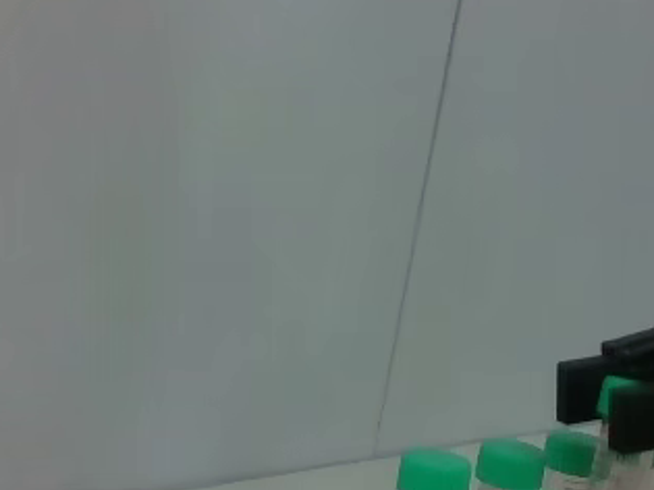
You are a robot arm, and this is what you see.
Input: What's the distance to the surface at (422, 285) from the camera position? Roughly is fine. Reply in plain English.
Output: The camera's distance to the surface at (422, 285) comes out to 75 centimeters.
Input: please estimate depth for the surface at (138, 135)
Roughly is fine. Reply in plain English.
Output: The distance between the lens and the surface at (138, 135) is 57 centimeters.
Input: How far into the scene is the surface at (177, 418), counting from the camera? Roughly is fine. Reply in plain English.
Output: The surface at (177, 418) appears at a camera distance of 63 centimeters.
